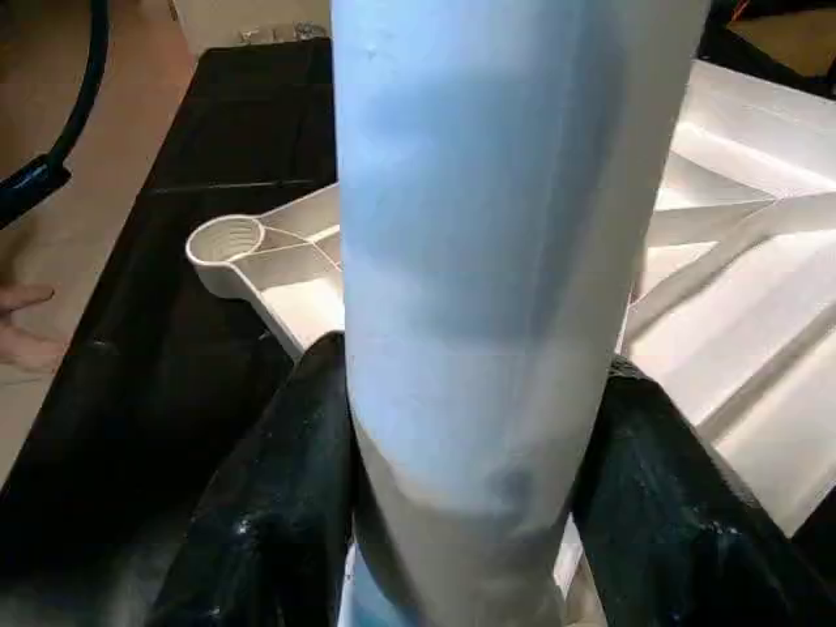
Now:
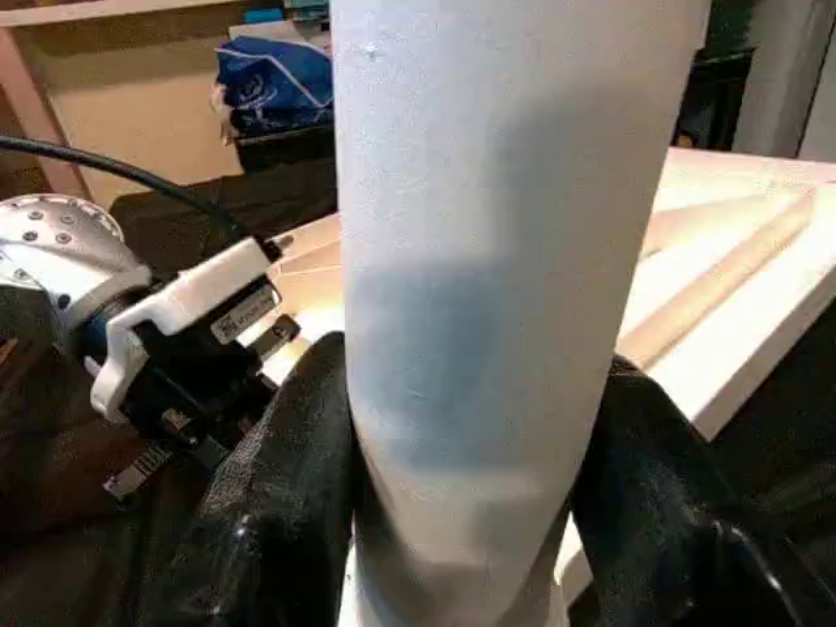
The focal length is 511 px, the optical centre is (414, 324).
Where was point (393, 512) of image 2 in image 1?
moved
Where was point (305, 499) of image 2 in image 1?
on the gripper
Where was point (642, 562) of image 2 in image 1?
on the gripper
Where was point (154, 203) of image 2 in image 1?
[240, 74]
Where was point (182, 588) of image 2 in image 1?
on the gripper
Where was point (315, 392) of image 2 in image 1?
on the gripper
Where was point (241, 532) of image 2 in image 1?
on the gripper
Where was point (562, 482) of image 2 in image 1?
on the gripper
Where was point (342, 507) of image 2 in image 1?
on the gripper
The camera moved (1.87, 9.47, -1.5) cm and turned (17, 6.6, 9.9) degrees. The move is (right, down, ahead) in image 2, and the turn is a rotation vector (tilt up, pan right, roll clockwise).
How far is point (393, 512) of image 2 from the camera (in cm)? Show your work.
In image 1: it moved, so can't triangulate
Depth ≈ 7.1 cm
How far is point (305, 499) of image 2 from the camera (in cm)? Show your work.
In image 1: it moves with the camera, so can't triangulate
Depth ≈ 5.6 cm
